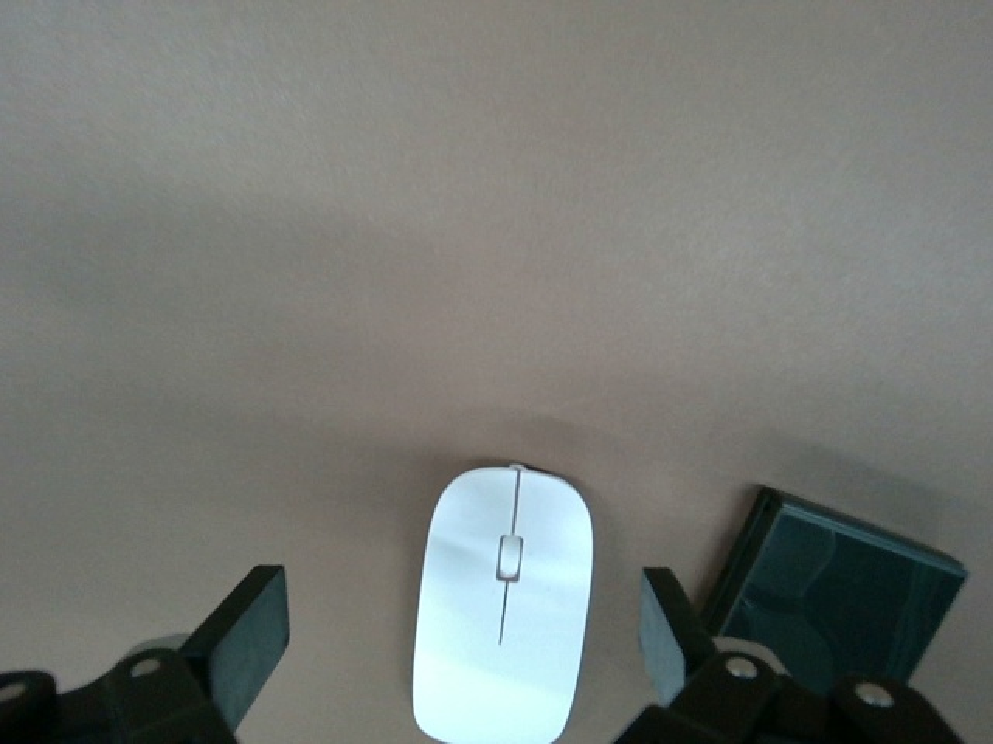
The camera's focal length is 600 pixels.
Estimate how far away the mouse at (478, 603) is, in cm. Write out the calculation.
Actual span: about 5.6 cm
Edge pixels: (419, 597), (587, 615)
Span in pixels = sqrt((587 - 419)^2 + (615 - 597)^2) = 169 px
Depth = focal length * actual span / span in pixels = 600 * 5.6 / 169 = 19.9 cm
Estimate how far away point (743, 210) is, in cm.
19.0
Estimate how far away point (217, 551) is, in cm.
21.6
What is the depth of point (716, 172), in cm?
18.8
